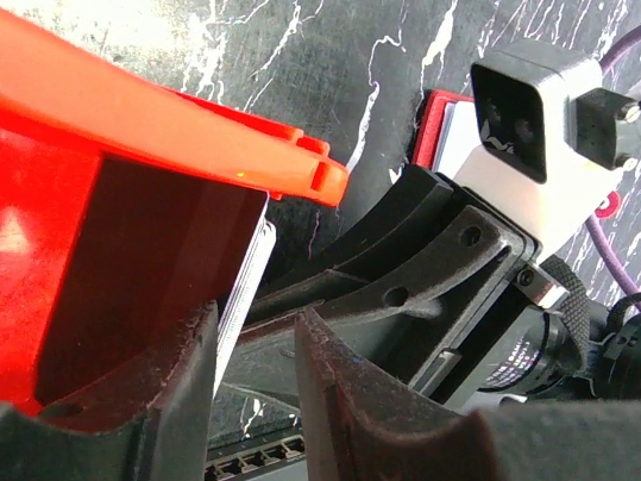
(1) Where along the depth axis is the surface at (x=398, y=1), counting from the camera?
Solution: The depth of the surface at (x=398, y=1) is 231 mm.
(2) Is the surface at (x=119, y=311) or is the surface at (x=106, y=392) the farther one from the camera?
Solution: Of the surface at (x=119, y=311) and the surface at (x=106, y=392), the camera is farther from the surface at (x=119, y=311).
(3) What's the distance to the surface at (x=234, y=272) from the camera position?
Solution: Along the camera's viewing axis, the surface at (x=234, y=272) is 141 mm out.
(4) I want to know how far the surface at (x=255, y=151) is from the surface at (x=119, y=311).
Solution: The Euclidean distance from the surface at (x=255, y=151) to the surface at (x=119, y=311) measures 82 mm.
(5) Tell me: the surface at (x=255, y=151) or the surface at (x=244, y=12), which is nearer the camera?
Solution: Measured from the camera, the closer of the surface at (x=255, y=151) and the surface at (x=244, y=12) is the surface at (x=255, y=151).
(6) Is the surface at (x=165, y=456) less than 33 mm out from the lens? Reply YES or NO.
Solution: NO
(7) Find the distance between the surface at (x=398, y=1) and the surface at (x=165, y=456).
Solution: Measured in 3D, the distance from the surface at (x=398, y=1) to the surface at (x=165, y=456) is 217 mm.
